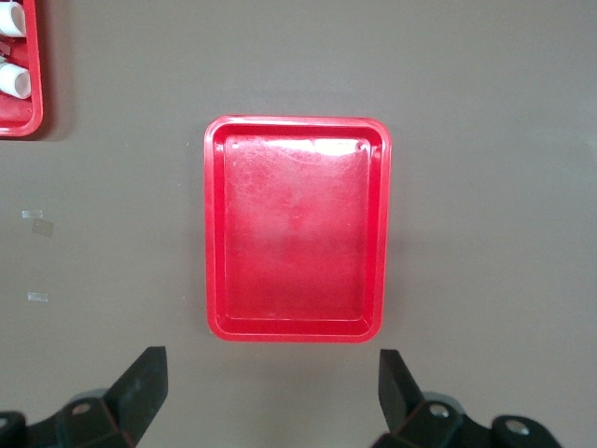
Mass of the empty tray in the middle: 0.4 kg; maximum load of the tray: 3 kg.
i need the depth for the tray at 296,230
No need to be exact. About 22 inches.
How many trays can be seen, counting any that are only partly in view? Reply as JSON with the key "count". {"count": 2}
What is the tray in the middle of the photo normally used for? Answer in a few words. Holding or carrying items
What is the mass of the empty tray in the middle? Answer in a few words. 0.4 kg
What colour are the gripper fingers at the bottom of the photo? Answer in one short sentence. The gripper fingers are black.
